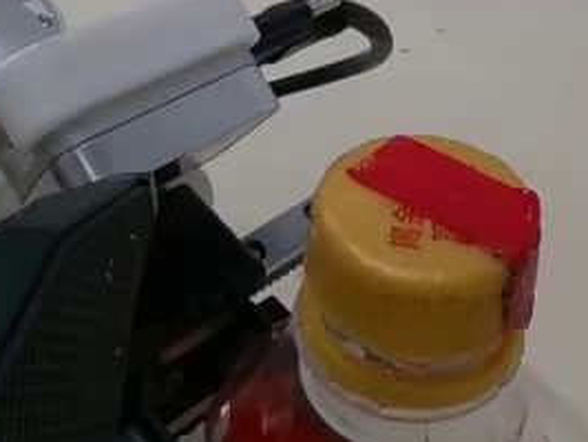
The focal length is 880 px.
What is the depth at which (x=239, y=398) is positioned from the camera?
0.152m

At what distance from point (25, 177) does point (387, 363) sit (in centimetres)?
7.8

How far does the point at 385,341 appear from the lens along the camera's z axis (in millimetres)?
108

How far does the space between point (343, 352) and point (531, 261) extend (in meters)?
0.026

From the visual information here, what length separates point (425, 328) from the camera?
10.5cm

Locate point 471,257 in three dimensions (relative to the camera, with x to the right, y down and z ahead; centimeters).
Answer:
(2.1, 0.4, 10.4)

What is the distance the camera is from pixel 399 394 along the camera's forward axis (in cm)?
11.5

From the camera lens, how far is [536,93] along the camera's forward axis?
0.419 m

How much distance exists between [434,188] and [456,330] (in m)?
0.019

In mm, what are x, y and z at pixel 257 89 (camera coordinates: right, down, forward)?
(-7, -25, 160)

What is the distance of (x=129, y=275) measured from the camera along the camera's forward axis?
95 mm

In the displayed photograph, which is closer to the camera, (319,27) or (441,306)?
(441,306)

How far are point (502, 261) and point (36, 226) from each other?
0.054m

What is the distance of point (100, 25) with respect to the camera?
0.496ft

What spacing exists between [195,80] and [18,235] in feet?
0.266

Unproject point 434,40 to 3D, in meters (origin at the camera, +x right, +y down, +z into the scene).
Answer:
(0.076, -0.098, 0.462)

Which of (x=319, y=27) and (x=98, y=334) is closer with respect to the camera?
(x=98, y=334)

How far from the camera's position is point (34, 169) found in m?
0.153

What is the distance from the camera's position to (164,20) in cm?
15.3
